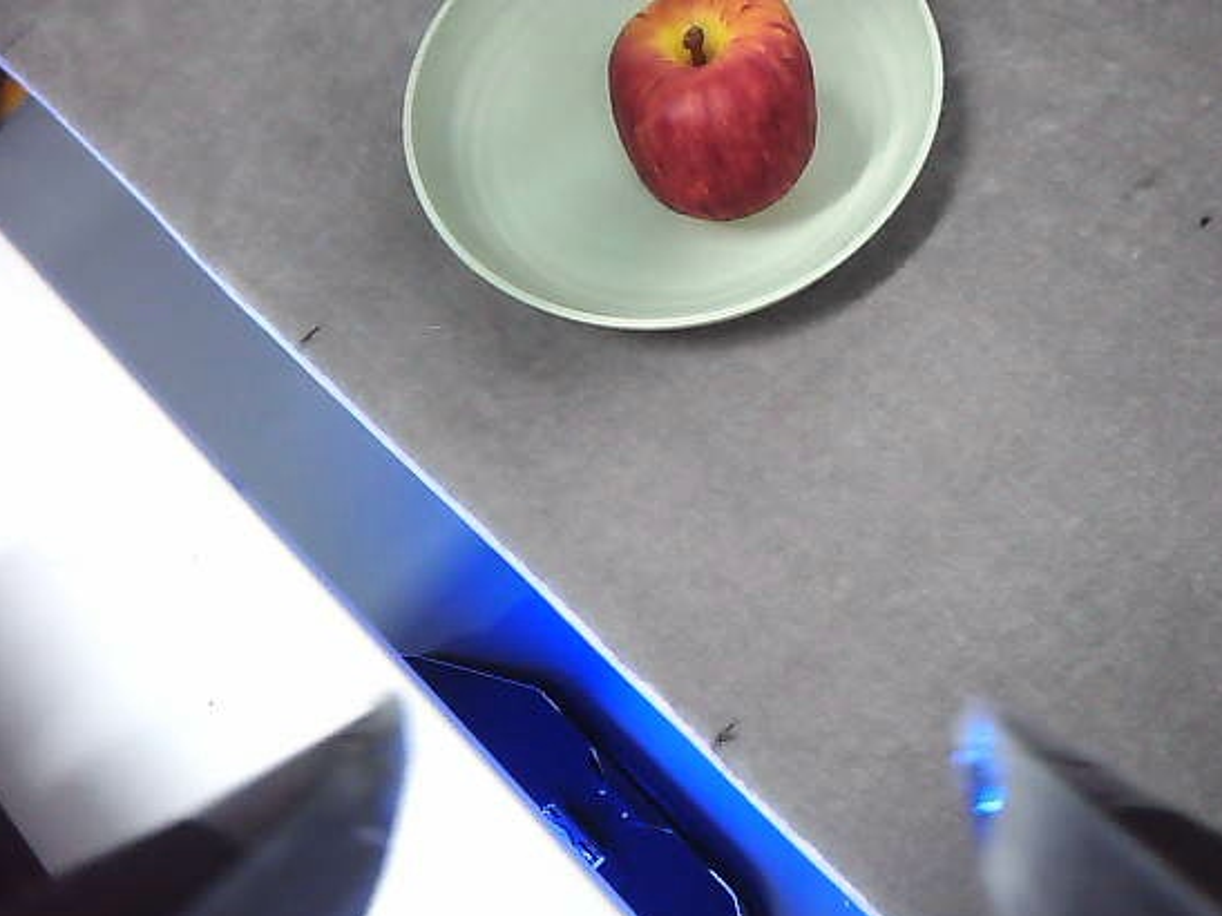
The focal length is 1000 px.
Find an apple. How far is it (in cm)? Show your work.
Pixel: (709, 77)
Endpoints: (613, 110), (816, 110)
Size in the image = 816 - 613 = 203 px
True size ~ 6.8 cm
Depth = focal length * true size / size in the image = 1000 * 6.8 / 203 = 33.5 cm
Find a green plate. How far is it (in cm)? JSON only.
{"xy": [526, 184], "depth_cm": 39.4}
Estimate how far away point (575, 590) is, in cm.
34.4
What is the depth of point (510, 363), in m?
0.372
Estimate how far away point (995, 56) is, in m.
0.387
